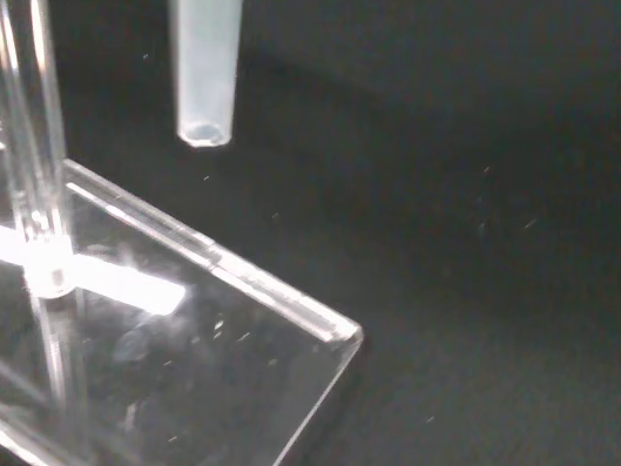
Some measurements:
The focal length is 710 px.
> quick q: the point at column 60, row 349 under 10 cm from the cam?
no
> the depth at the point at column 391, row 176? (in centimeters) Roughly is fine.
I'd estimate 32 cm.
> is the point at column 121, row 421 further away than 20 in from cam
no
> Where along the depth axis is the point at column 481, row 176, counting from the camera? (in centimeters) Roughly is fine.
About 33 cm.
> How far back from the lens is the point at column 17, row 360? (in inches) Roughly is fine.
Depth: 9 in.
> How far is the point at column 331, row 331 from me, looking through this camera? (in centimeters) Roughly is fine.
I'd estimate 25 cm.
